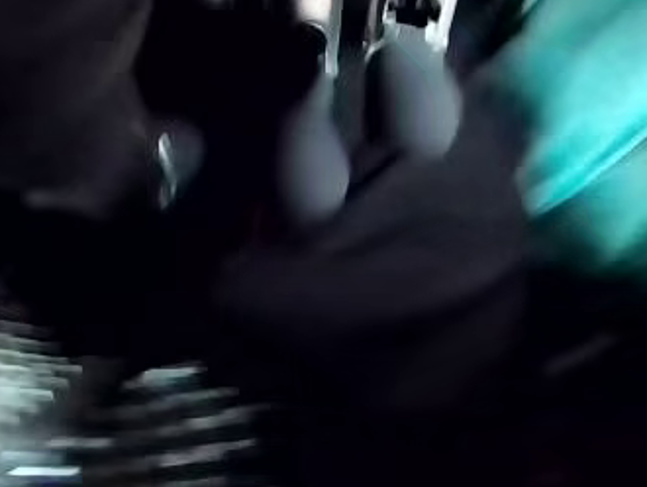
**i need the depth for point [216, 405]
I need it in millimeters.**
About 111 millimeters from the camera.

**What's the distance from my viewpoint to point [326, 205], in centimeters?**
Looks like 9.6 centimeters.

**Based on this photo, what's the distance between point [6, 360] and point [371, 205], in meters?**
Around 0.074 meters, point to point.

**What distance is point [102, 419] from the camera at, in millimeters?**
Maybe 109 millimeters.

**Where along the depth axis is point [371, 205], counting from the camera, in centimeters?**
About 10.7 centimeters from the camera.

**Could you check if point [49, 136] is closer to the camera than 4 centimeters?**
no

